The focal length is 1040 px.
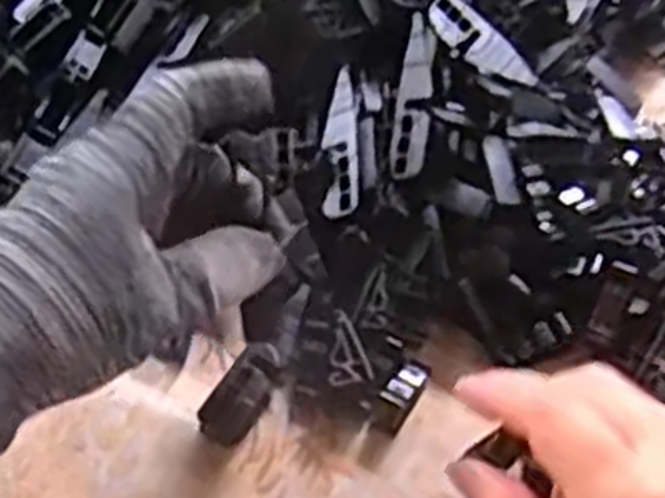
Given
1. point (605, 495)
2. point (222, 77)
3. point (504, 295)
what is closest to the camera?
point (605, 495)

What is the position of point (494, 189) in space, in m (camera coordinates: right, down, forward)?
(0.059, -0.022, 0.383)

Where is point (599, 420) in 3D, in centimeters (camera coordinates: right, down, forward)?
(7.3, 4.7, 28.9)

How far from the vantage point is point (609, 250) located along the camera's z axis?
0.380m

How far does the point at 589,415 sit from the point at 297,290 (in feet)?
0.430

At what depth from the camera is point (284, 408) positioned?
14.63 inches

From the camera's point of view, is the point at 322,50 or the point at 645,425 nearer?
the point at 645,425

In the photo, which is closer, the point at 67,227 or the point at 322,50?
the point at 67,227

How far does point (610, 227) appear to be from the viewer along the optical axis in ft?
1.250

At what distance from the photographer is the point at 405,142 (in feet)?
1.291

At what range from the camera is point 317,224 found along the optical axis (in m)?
0.389

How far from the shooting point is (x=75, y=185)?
29.4 centimetres

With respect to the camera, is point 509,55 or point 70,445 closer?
point 70,445

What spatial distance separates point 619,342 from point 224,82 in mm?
169

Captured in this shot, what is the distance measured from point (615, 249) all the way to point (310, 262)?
0.363ft

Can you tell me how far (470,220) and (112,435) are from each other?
151mm

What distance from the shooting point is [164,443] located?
0.365 metres

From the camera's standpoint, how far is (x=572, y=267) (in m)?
0.381

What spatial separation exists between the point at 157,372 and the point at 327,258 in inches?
2.91

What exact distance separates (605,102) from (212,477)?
229 mm

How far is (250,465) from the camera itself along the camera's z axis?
1.181 feet

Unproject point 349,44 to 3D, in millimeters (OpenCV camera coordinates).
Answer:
(7, -83, 419)

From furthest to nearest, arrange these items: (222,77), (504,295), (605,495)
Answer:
(504,295) → (222,77) → (605,495)
